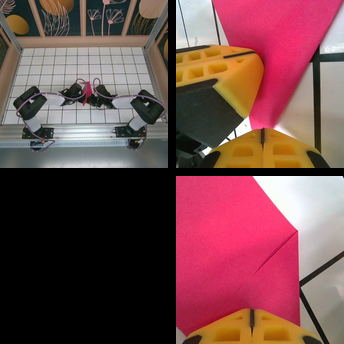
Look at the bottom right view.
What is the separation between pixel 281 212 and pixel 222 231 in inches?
1.84

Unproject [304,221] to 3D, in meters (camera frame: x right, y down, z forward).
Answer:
(0.034, -0.029, 0.126)

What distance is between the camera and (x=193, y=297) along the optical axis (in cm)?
8.6

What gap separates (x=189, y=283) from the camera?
3.40 inches

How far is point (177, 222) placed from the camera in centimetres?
8.9

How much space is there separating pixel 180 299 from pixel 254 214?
69 mm

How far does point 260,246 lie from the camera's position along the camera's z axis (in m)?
0.107

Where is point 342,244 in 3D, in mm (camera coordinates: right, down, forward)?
(68, -13, 137)

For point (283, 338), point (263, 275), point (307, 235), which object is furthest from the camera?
point (307, 235)

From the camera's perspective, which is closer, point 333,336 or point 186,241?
point 186,241

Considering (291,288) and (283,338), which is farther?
(291,288)

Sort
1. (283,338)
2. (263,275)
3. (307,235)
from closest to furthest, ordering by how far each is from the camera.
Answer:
(283,338), (263,275), (307,235)

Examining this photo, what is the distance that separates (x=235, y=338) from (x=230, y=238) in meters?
0.056

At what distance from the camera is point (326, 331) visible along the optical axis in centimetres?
11.7

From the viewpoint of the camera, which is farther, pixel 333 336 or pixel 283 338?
pixel 333 336

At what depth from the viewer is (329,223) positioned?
0.136 metres

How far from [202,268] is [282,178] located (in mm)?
90

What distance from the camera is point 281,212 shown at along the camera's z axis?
11.8 centimetres

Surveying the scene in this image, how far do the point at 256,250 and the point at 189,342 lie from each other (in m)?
0.064

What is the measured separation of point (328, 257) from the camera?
0.129 metres

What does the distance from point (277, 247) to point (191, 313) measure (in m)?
0.066

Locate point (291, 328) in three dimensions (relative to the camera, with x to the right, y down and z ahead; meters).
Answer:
(0.013, 0.029, 0.071)

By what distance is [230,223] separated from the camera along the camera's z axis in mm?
102
